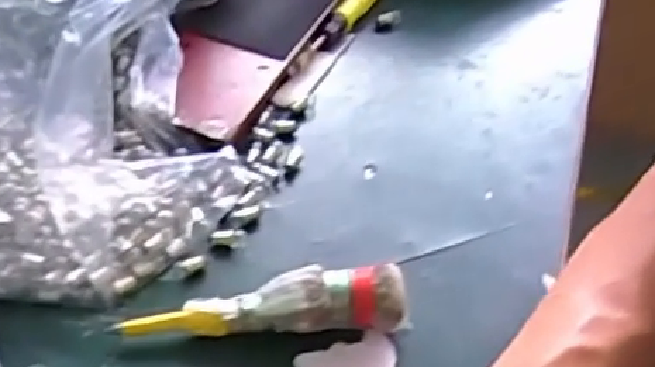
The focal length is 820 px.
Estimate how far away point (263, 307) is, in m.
0.42
